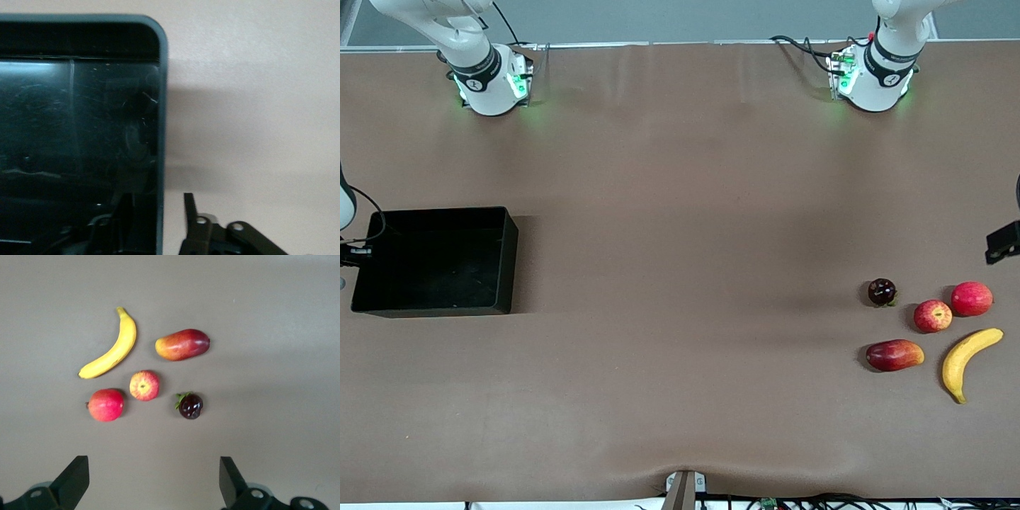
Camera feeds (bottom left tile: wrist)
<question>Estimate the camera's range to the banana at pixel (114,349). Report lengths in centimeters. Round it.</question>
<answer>About 51 cm.</answer>
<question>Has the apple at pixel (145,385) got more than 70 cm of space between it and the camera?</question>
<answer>No.</answer>
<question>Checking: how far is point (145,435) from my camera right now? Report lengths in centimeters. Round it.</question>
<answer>About 57 cm.</answer>
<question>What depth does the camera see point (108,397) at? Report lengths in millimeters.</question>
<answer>About 500 mm.</answer>
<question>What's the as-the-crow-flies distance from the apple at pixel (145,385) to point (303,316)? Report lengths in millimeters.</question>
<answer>About 405 mm.</answer>
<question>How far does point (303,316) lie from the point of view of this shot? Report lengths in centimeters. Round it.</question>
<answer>About 52 cm.</answer>
